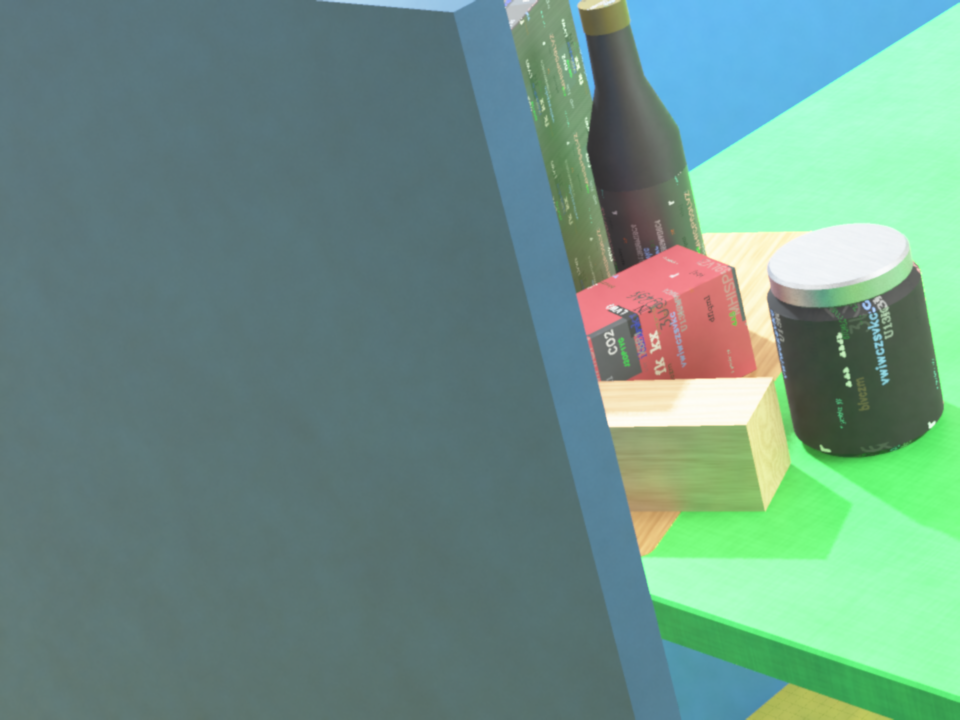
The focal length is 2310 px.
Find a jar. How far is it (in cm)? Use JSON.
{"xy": [854, 340], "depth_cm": 127.7}
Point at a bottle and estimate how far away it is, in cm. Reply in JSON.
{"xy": [634, 147], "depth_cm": 143.5}
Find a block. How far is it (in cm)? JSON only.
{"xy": [697, 443], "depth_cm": 128.3}
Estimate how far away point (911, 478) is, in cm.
128.3
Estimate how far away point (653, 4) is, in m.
2.167
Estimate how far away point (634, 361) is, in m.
1.393
